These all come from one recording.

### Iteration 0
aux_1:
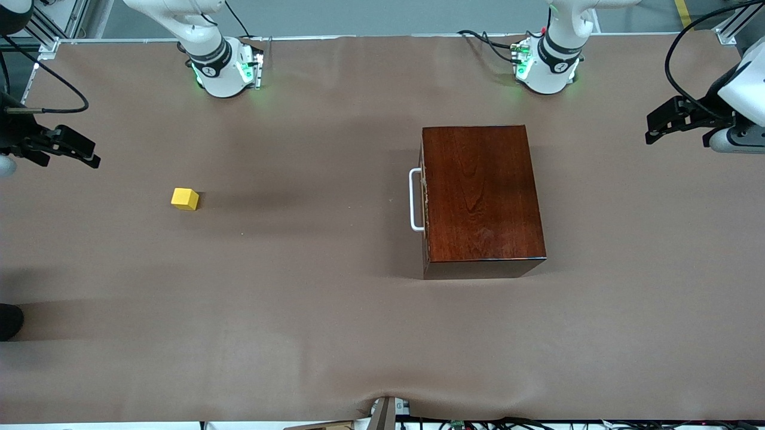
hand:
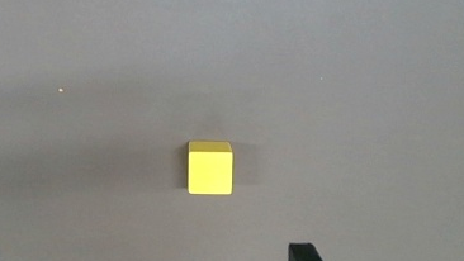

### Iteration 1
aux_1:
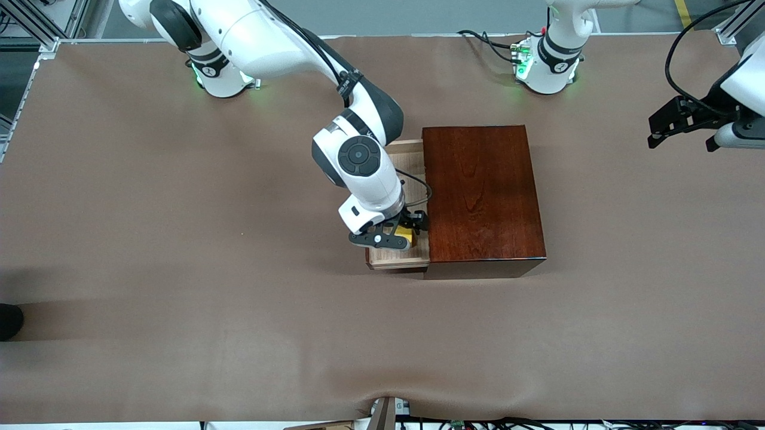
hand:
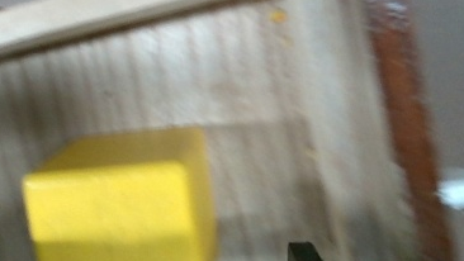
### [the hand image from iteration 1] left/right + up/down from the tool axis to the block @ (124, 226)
left by 0.4 centimeters; up by 2.2 centimeters

